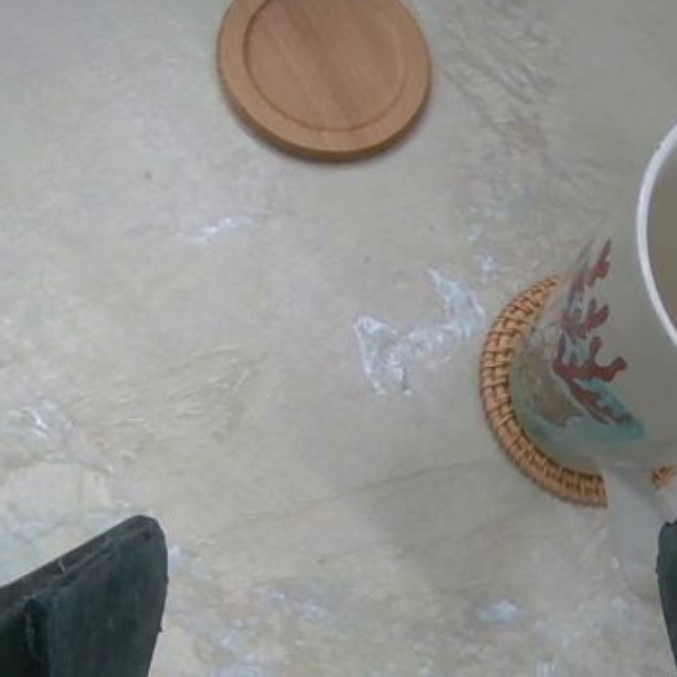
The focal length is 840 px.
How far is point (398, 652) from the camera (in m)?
0.319
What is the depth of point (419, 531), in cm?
32.9
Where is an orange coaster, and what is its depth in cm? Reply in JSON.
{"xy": [323, 47], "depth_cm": 35.3}
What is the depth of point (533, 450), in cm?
33.9
